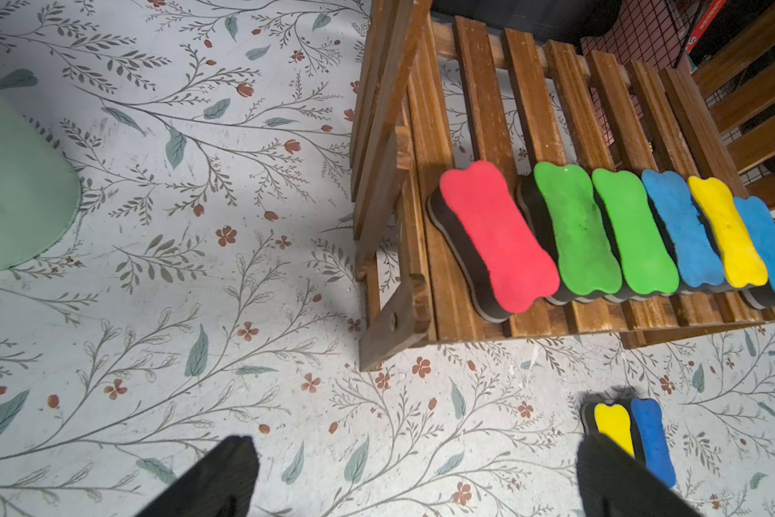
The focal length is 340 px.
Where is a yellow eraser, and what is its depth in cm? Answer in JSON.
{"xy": [745, 271], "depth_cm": 19.5}
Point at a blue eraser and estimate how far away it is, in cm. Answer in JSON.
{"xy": [698, 261], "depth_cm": 18.8}
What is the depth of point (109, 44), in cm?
31.8
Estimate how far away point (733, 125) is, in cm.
26.5
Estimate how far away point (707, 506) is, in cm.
33.1
